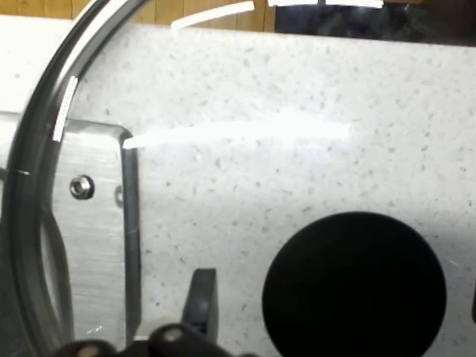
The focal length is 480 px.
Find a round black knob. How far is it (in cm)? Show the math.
Pixel: (354, 298)
Edges: (262, 298), (446, 298)
Apparent size = 446 - 262 = 184 px
Real size ≈ 5.7 cm
Depth = focal length * real size / apparent size = 480 * 5.7 / 184 = 14.9 cm
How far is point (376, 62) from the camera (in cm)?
20.0
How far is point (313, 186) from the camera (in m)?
0.211
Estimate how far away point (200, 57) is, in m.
0.202
